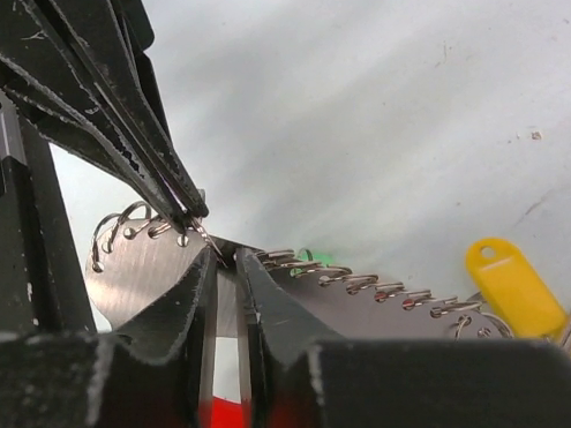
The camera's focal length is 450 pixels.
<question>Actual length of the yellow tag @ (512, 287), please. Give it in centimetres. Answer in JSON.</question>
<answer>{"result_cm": 4.3}</answer>
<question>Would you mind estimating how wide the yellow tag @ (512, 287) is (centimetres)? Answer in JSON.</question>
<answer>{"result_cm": 2.2}</answer>
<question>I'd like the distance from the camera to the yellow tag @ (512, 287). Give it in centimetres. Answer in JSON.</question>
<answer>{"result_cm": 17.8}</answer>
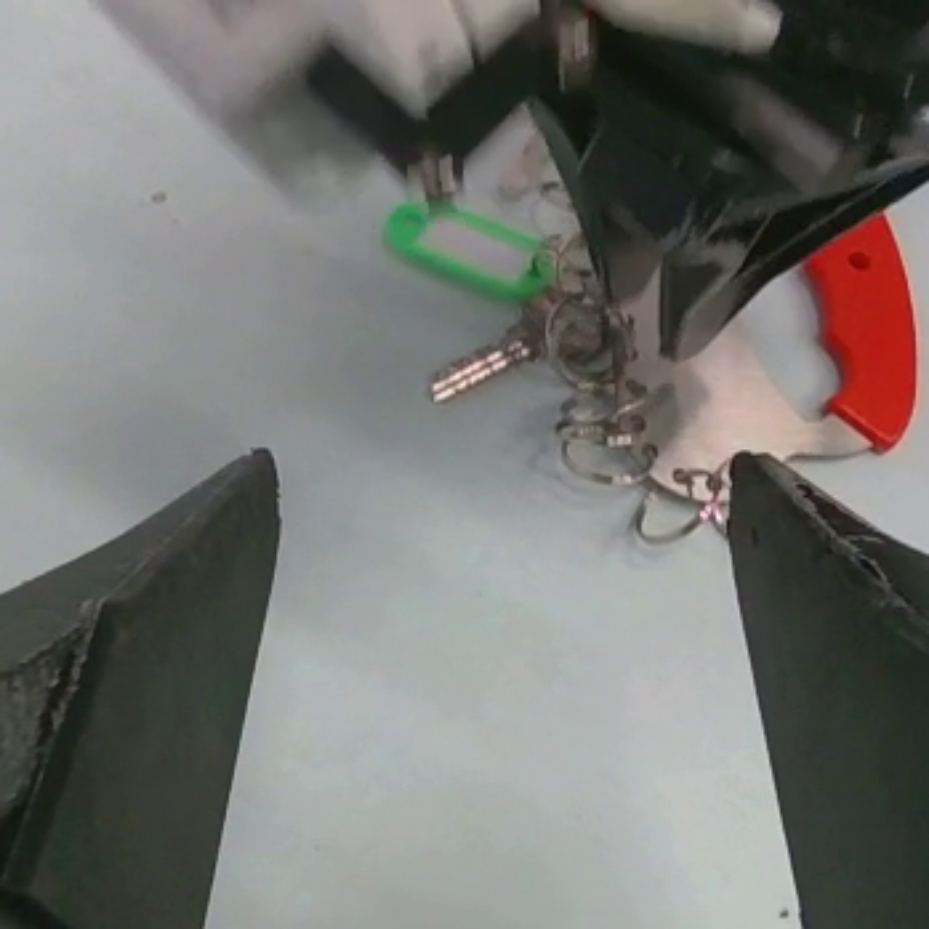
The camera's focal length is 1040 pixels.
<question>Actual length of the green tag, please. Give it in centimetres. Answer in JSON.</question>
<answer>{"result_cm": 4.9}</answer>
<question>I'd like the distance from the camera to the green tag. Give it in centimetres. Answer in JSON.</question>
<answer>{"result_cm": 29.3}</answer>
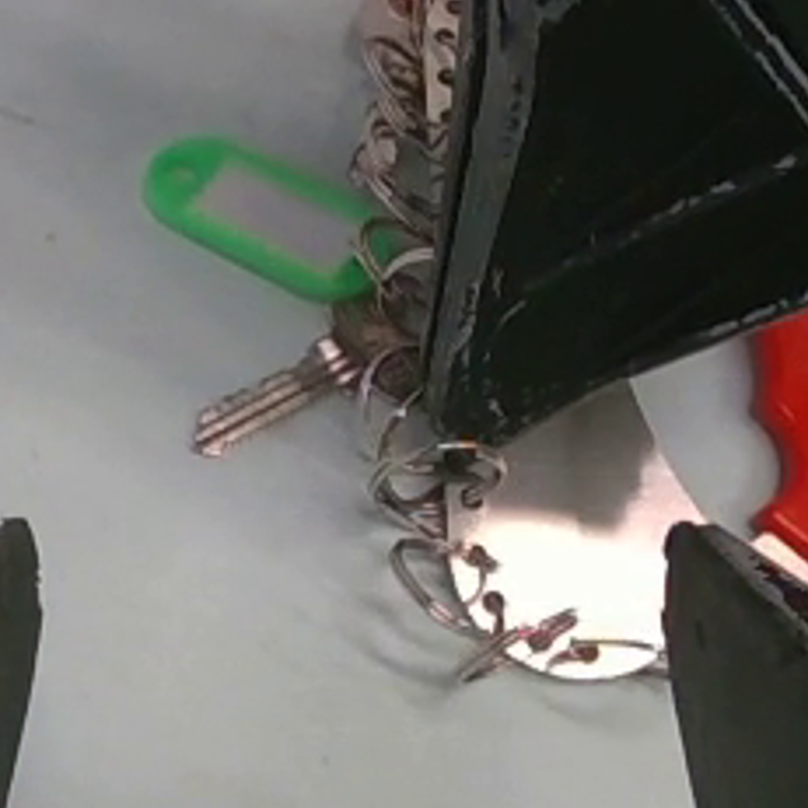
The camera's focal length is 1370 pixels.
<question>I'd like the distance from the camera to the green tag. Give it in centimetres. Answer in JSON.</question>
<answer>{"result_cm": 26.2}</answer>
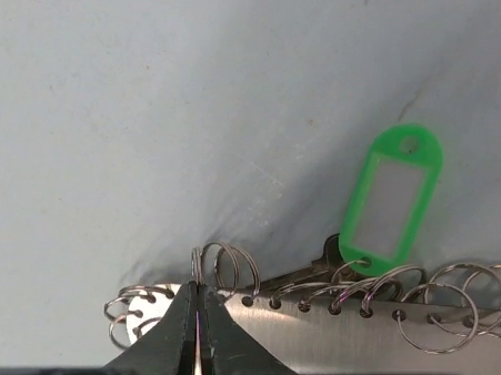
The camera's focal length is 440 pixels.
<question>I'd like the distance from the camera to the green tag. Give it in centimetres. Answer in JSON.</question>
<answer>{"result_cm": 14.0}</answer>
